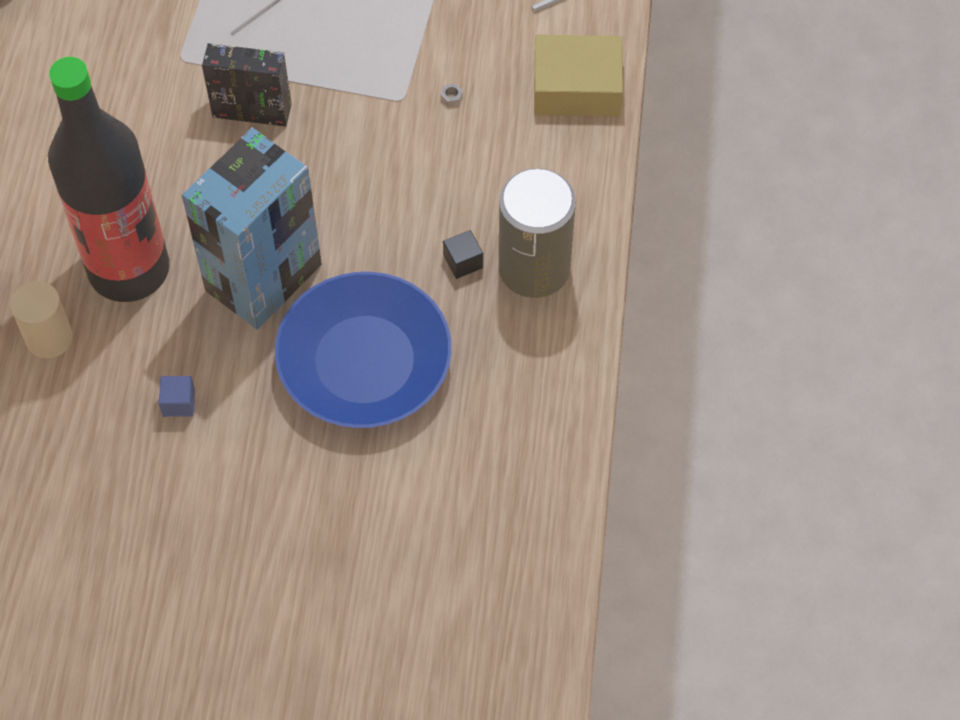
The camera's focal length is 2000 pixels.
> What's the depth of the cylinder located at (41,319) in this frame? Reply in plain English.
In this image, the depth of the cylinder located at (41,319) is roughly 173 centimetres.
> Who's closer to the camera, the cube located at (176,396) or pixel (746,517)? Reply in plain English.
Between the cube located at (176,396) and pixel (746,517), the one that comes first in depth is the cube located at (176,396).
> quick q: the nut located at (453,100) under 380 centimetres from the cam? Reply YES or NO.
YES
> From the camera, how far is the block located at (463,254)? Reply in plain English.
From the viewpoint of this photo, the block located at (463,254) is 181 centimetres away.
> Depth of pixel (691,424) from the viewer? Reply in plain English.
Relative to the camera, pixel (691,424) sits at a depth of 266 centimetres.
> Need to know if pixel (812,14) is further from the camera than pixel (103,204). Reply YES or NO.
YES
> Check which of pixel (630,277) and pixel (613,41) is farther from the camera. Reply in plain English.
Given pixel (630,277) and pixel (613,41), the farther one from the lens is pixel (630,277).
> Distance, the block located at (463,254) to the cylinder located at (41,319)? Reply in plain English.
The direct distance between the block located at (463,254) and the cylinder located at (41,319) works out to 38 centimetres.
